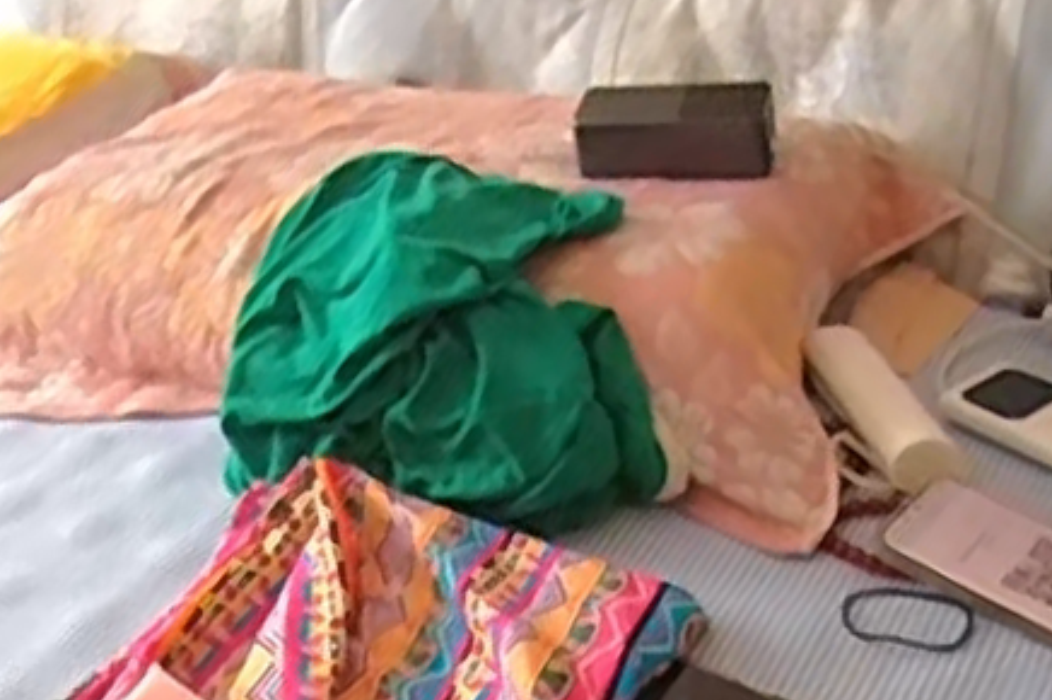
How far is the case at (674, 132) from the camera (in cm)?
97.5
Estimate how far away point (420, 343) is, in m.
0.814
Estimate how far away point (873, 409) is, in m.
0.861
